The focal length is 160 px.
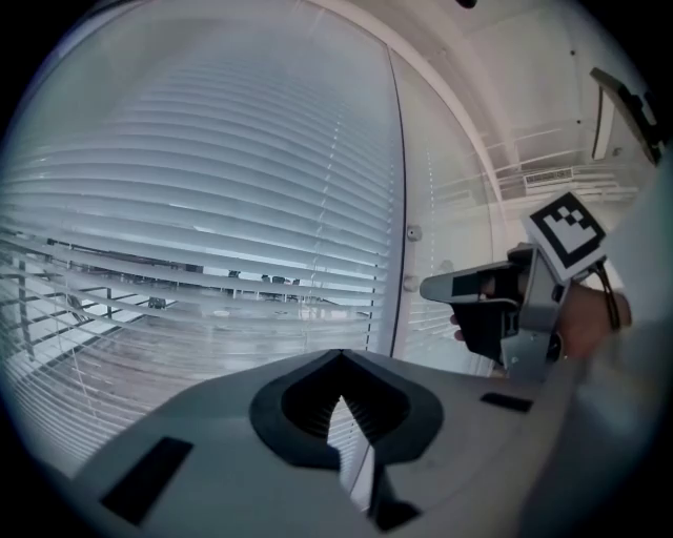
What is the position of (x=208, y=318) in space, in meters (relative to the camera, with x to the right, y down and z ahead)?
(-0.153, 0.058, 0.153)

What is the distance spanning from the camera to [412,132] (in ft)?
1.263

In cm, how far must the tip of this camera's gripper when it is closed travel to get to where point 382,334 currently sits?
21.2

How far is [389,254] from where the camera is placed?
30.2 centimetres

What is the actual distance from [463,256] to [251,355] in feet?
2.361

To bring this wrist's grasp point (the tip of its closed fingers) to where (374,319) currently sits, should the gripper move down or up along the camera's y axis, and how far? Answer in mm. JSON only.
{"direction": "down", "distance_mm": 39}

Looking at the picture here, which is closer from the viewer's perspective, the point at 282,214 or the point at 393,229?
the point at 282,214

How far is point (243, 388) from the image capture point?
54mm

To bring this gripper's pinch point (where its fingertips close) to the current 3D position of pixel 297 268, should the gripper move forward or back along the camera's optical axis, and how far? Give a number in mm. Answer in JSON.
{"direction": "forward", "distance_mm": 102}

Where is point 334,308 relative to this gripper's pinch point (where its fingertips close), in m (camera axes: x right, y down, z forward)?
(-0.013, 0.006, 0.130)

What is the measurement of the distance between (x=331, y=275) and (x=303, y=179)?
153 mm

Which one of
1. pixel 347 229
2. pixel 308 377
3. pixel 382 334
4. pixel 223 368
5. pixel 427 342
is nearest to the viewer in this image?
pixel 308 377

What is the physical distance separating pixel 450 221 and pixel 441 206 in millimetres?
80

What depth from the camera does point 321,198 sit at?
0.230 meters

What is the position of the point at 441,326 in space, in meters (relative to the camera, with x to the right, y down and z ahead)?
(0.322, 0.177, 0.431)

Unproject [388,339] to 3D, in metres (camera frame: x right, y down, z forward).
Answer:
(0.103, 0.143, 0.301)

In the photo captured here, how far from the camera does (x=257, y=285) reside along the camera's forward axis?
185 millimetres

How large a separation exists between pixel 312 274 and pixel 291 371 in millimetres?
158

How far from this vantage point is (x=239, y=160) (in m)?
0.168

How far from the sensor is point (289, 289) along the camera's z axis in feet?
0.675

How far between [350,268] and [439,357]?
1.515 feet

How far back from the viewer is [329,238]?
237mm

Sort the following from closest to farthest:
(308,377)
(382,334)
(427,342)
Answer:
(308,377), (382,334), (427,342)

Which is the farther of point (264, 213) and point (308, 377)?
point (264, 213)

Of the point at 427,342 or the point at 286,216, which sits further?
the point at 427,342

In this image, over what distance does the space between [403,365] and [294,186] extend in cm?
24.0

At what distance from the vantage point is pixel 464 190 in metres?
0.604
